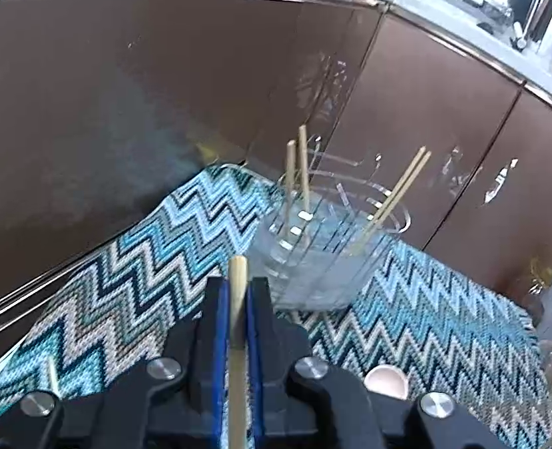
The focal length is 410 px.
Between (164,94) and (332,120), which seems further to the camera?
(332,120)

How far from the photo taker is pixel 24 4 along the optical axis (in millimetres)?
196

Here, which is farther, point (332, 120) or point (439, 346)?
point (332, 120)

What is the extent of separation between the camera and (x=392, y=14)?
3.332ft

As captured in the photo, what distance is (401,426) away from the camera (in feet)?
0.241

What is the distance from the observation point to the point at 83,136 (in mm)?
329

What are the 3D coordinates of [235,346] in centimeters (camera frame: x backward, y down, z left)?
(-11.9, 3.7, 1.2)

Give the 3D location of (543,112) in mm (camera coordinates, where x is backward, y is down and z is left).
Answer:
(-934, -284, -757)

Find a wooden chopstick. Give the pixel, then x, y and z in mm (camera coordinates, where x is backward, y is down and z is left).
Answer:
(236, 431), at (-110, 62, 10)

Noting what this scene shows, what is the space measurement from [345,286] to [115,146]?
277mm

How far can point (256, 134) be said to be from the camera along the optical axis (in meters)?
0.702

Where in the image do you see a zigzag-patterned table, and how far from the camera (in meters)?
(137, 272), 0.400 meters

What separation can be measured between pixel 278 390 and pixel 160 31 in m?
0.345

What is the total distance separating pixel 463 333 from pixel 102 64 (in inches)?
20.97

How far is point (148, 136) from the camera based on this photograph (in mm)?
421

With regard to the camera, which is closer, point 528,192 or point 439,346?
point 439,346

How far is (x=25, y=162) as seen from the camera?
282 millimetres

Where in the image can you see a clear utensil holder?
(326, 248)

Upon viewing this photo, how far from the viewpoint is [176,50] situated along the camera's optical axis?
14.59 inches

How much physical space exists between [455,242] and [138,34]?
3.845ft
